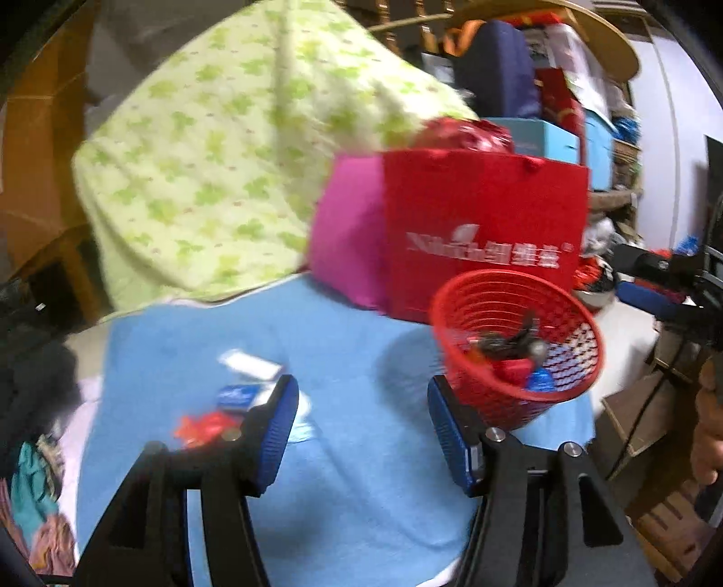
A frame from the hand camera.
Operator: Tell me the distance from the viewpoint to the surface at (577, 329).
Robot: 308 mm
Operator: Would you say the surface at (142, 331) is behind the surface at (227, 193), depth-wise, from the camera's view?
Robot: Nope
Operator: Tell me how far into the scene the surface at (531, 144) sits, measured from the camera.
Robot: 494 mm
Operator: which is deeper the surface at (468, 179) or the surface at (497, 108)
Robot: The surface at (497, 108)
